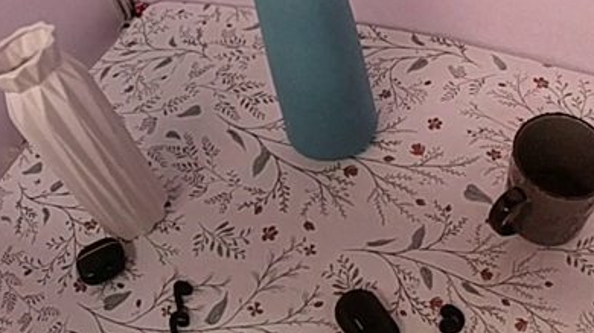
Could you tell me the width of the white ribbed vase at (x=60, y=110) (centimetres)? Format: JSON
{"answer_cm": 7.5}
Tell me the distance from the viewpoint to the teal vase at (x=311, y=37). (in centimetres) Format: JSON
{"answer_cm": 41.3}
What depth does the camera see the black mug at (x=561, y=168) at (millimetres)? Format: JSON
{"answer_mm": 412}
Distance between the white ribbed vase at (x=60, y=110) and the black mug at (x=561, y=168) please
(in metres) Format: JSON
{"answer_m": 0.442}
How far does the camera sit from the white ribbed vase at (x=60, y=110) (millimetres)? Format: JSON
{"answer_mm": 400}
